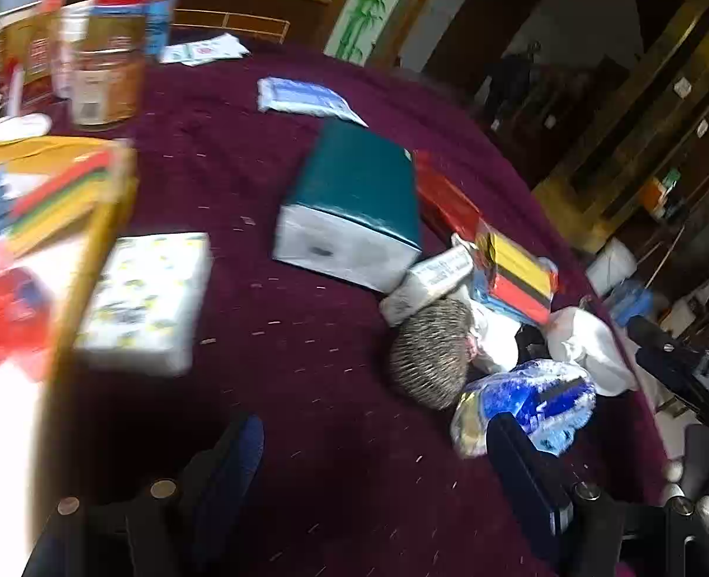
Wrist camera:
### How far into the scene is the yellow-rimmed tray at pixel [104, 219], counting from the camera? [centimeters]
15.8 cm

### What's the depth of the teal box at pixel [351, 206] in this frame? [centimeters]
22.1 cm

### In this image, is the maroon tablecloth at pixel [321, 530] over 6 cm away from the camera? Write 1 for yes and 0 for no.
1

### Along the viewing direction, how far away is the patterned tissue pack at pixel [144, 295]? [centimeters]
15.5 cm

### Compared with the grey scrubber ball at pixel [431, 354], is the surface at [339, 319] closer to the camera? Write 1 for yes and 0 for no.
0

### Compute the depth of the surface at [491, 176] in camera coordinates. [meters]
0.512 m

